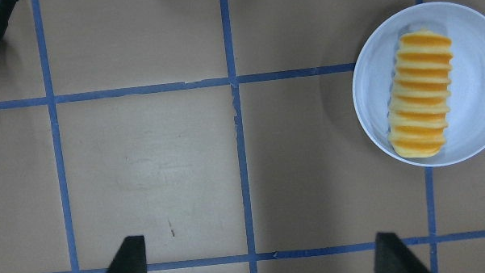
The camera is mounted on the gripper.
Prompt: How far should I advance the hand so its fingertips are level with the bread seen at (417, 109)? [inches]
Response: About 11.1 in

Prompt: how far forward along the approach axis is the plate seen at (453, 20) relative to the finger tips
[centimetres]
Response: About 31.7 cm

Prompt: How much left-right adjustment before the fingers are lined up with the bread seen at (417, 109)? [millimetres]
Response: Right by 205 mm

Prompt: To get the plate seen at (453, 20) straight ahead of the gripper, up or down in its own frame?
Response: Up

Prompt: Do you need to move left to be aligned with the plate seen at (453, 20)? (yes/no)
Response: No

